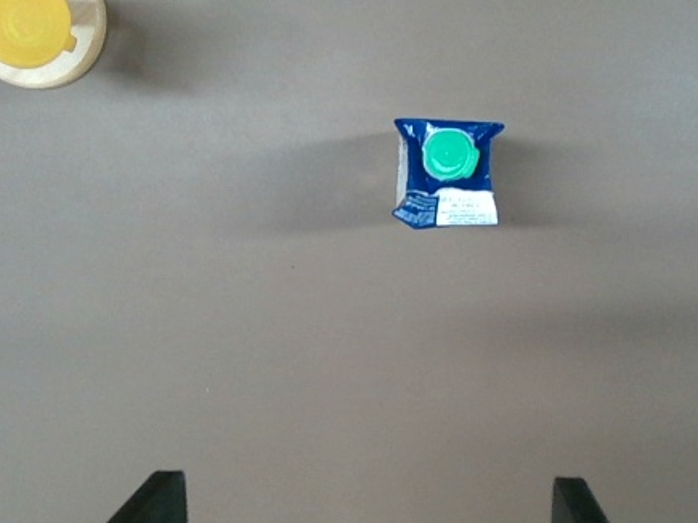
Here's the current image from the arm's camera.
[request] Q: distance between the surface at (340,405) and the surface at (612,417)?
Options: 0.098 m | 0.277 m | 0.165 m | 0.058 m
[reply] 0.277 m
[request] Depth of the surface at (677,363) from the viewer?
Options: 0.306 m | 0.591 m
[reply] 0.591 m
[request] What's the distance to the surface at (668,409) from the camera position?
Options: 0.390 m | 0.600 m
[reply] 0.600 m
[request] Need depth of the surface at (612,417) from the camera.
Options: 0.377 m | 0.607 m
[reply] 0.607 m
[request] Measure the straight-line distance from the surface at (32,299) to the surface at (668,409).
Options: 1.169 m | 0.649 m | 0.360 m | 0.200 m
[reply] 0.649 m
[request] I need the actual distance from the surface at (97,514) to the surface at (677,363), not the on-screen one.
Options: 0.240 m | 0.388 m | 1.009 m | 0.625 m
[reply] 0.625 m
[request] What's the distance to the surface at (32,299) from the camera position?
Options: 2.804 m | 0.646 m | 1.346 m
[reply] 0.646 m
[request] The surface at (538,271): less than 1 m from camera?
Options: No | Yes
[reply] Yes
